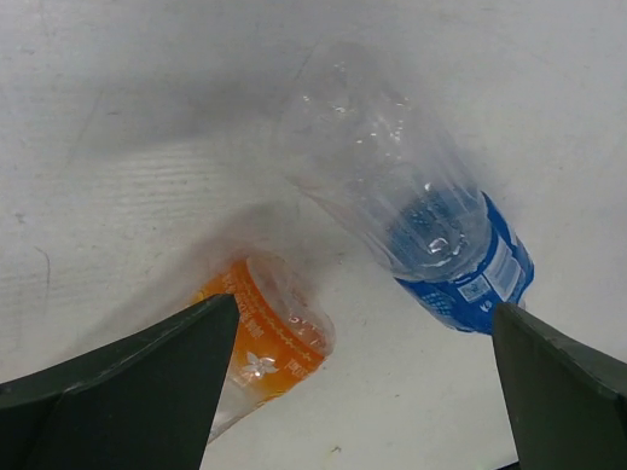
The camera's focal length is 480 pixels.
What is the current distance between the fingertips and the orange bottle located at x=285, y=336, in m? About 0.066 metres.
